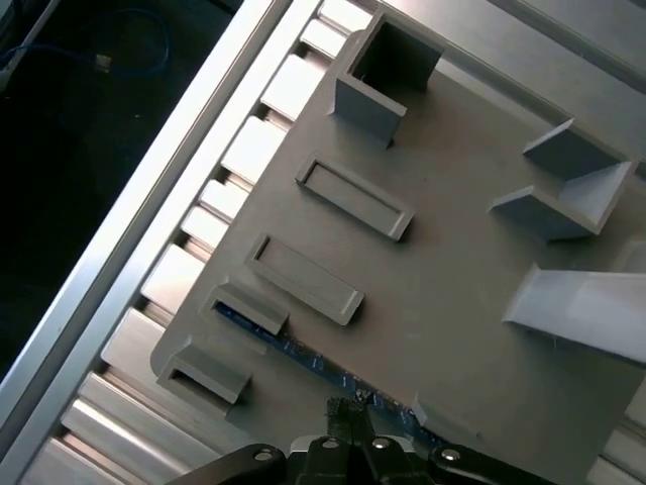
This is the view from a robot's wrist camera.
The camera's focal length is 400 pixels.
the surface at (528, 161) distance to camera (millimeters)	202
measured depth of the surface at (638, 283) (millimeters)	131
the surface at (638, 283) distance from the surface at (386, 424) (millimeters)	121
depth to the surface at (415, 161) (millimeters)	202
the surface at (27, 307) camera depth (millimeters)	1044
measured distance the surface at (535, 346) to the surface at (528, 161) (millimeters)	93
